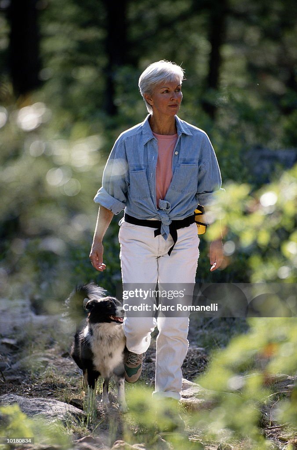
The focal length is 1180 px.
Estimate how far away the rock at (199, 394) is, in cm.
831.2
